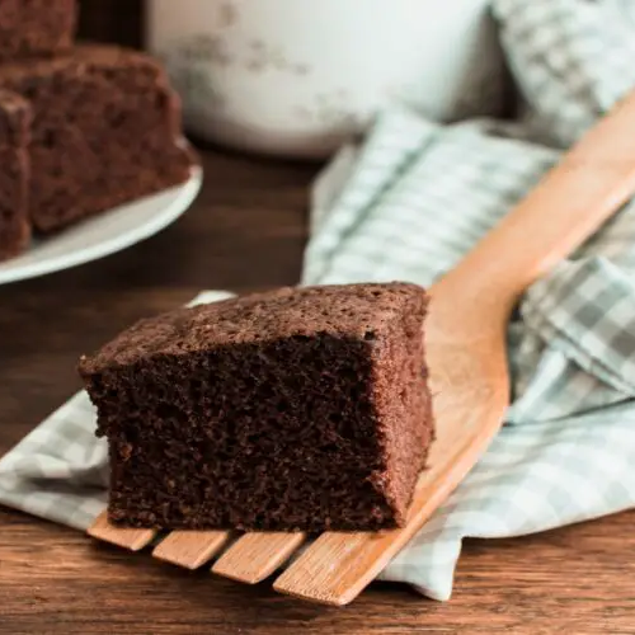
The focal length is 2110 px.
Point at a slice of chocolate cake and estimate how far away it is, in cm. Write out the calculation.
Location: (268, 410)
Edge pixels: (98, 433), (426, 387)
Size in pixels = √((426 - 98)² + (433 - 387)²) = 331 px
Physical size ≈ 6.5 cm
Distance = focal length × physical size / size in pixels = 2110 × 6.5 / 331 = 41.4 cm
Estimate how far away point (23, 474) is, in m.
0.437
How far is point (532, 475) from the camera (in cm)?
43.1
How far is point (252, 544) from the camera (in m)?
0.415
